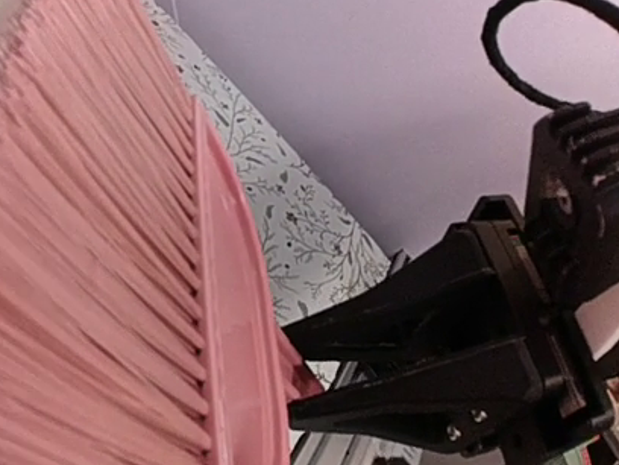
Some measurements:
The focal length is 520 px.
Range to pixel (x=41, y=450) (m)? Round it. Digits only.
0.04
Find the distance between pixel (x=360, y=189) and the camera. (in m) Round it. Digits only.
0.78
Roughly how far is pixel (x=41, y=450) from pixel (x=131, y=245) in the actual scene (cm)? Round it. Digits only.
4
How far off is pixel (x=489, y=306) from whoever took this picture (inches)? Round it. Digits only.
7
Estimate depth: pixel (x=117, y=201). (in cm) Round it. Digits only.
8
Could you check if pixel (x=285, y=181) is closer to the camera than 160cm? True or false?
true
